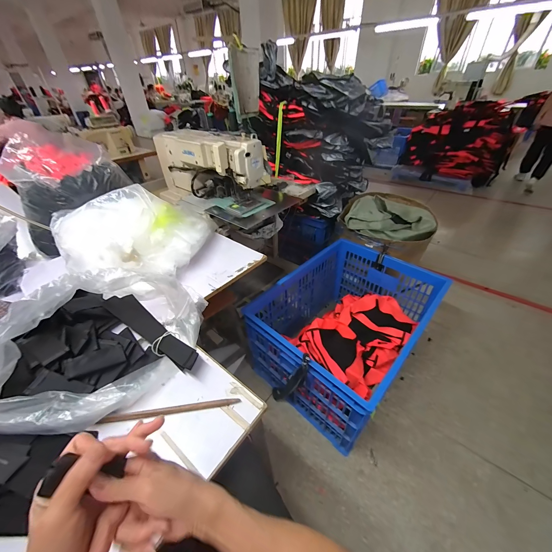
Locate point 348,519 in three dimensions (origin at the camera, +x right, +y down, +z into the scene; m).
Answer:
(0.266, 0.892, 0.892)

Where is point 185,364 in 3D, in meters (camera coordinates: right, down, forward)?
(-0.195, 0.190, 0.525)

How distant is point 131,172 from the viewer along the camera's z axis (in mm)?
2327

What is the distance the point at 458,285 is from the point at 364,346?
1089mm

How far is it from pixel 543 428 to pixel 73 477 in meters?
1.720

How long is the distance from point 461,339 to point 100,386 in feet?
5.674

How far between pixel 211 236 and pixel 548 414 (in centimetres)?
176.0

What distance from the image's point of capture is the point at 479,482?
919 millimetres

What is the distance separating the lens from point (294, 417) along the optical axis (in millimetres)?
1161

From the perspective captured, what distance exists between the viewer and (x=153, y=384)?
52.7 centimetres

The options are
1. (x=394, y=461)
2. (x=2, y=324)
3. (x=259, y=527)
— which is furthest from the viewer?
(x=394, y=461)

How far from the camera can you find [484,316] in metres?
1.585

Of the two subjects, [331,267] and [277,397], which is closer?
[277,397]

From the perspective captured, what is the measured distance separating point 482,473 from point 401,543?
0.432 metres

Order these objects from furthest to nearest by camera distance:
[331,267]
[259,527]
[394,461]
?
[331,267] → [394,461] → [259,527]

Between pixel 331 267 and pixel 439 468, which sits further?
pixel 331 267

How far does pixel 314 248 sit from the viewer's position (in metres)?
1.797

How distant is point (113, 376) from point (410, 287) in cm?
133.1

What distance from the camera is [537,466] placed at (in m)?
0.975

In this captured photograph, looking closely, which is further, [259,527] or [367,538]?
[367,538]

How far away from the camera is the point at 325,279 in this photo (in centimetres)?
152.6

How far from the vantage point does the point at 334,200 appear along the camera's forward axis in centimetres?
158.3

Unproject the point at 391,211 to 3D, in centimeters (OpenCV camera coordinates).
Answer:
(72.6, -40.6, 152.8)
